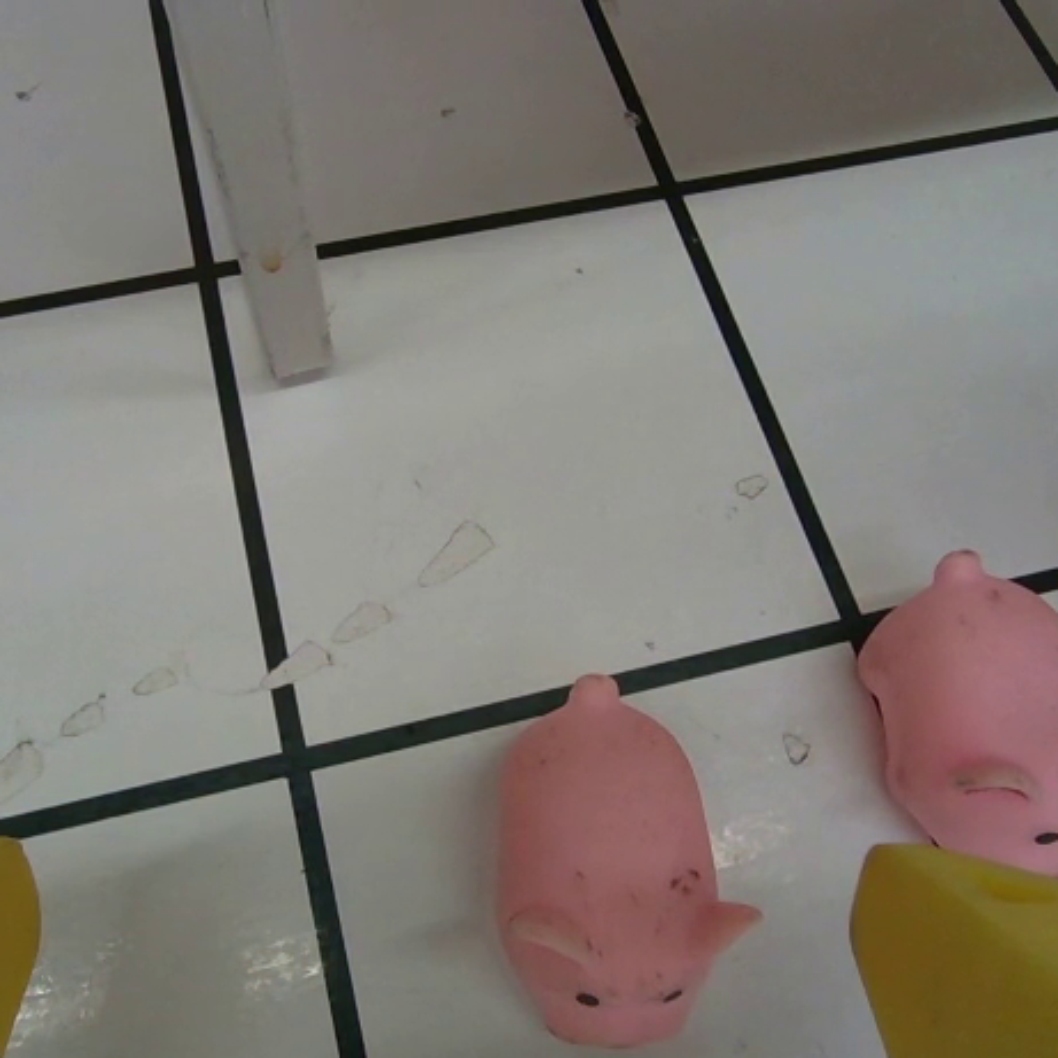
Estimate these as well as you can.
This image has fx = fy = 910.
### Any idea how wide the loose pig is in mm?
32 mm

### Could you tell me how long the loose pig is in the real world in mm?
45 mm

